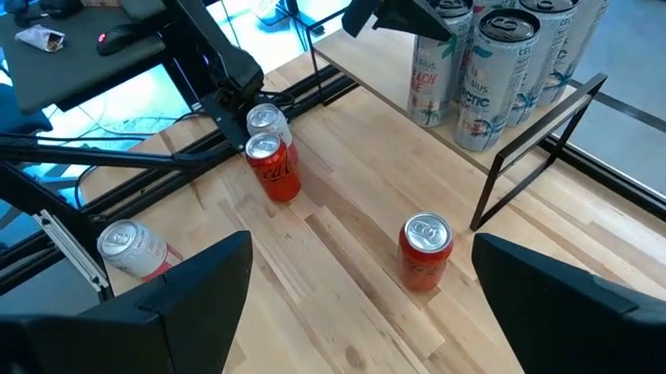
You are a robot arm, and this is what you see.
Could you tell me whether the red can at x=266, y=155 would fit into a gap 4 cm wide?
No
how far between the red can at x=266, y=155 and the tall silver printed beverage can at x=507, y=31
34 cm
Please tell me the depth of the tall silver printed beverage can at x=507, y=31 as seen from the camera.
31 cm
